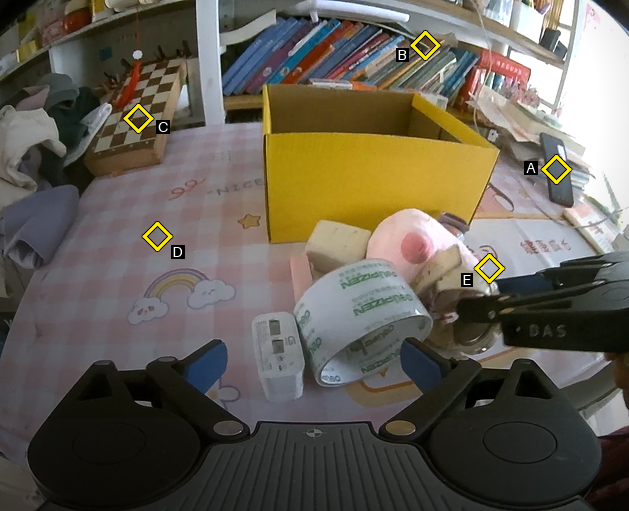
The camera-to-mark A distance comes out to 43.7 centimeters.
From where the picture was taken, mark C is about 38.9 centimeters away.
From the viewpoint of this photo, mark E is 29.6 centimeters away.
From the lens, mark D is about 29.7 centimeters away.
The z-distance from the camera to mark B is 50.5 centimeters.
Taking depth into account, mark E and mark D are 38.0 centimeters apart.
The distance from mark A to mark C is 82.2 centimeters.
